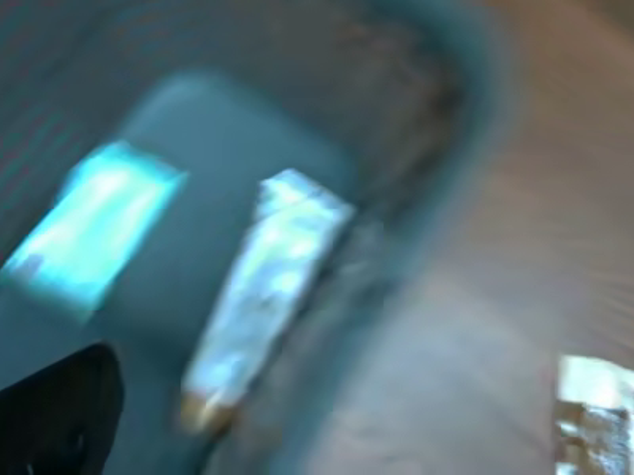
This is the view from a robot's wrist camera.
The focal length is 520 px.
Q1. Someone meant to say 'the right one' of the whitish packet at pixel x=265, y=293 and the pale blue packet at pixel x=91, y=214, as the camera sees them, but said 'the left one' by mistake. Which did they intend, the pale blue packet at pixel x=91, y=214 or the whitish packet at pixel x=265, y=293?
A1. the whitish packet

Q2. If the pale blue packet at pixel x=91, y=214 tows the whitish packet at pixel x=265, y=293 behind it, which way is the pair heading in the image, left or right?
A2. left

